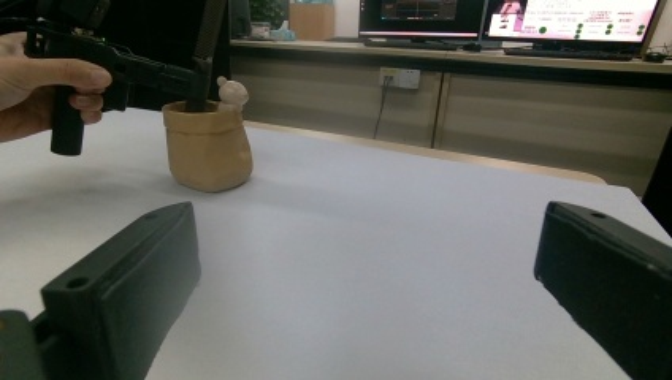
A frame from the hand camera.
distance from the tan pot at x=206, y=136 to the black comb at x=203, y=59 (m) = 0.077
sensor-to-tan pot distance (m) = 0.317
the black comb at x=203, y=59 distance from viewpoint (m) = 0.327
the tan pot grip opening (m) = 0.074
